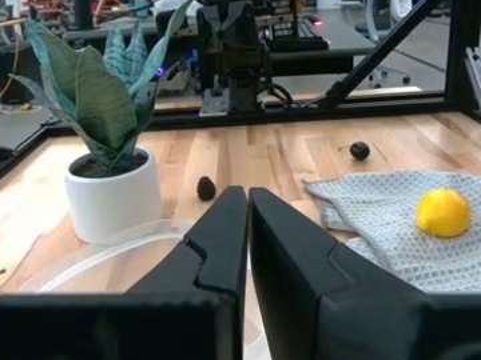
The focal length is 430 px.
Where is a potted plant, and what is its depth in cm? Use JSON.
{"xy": [103, 104], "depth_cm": 38.5}
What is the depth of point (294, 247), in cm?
7.2
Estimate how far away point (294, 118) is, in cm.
73.0
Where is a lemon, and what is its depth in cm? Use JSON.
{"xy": [441, 219], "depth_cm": 37.0}
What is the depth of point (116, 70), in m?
0.418
